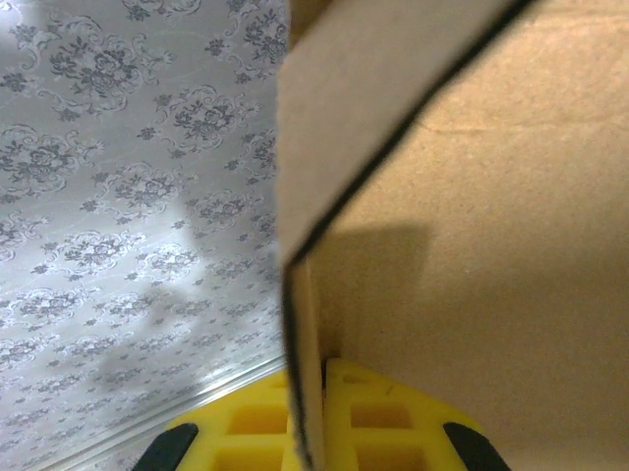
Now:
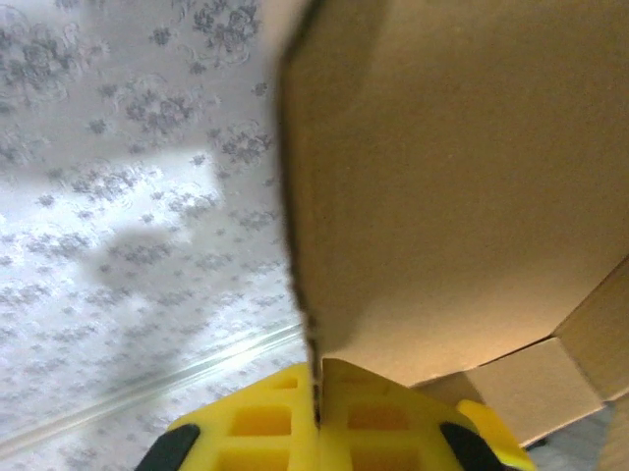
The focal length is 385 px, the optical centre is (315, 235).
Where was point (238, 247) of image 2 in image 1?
[215, 294]
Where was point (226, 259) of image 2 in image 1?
[205, 305]
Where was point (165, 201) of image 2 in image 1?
[149, 261]
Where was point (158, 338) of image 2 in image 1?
[140, 381]
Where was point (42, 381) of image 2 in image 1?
[25, 433]
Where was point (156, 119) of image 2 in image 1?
[142, 196]
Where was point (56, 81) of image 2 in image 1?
[57, 175]
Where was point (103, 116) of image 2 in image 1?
[96, 197]
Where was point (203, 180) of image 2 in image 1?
[184, 240]
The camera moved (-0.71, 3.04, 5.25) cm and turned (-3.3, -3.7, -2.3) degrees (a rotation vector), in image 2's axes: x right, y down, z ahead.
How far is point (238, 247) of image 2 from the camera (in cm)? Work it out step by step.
Match in image 1: (215, 294)
Lens distortion: small
Corrected for the turn = (215, 294) rotated by (3.3, 3.7, 2.3) degrees = (240, 267)
Disparity in y = 267 − 247 = 20 px
Pixels from centre = 267 − 235 = 32 px
Depth = (focal length × move down − pixels from centre × move ahead) ÷ disparity = (385 × 3.04 − 32 × 5.25) ÷ 20 = (1170.4 − 168) ÷ 20 = 1002.4 ÷ 20 = 50.1 cm
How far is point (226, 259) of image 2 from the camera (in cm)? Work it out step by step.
Match in image 1: (205, 305)
Lens distortion: small
Corrected for the turn = (205, 305) rotated by (3.3, 3.7, 2.3) degrees = (230, 278)
Disparity in y = 278 − 259 = 19 px
Pixels from centre = 278 − 235 = 43 px
Depth = (focal length × move down − pixels from centre × move ahead) ÷ disparity = (385 × 3.04 − 43 × 5.25) ÷ 19 = (1170.4 − 225.75) ÷ 19 = 944.65 ÷ 19 = 49.7 cm
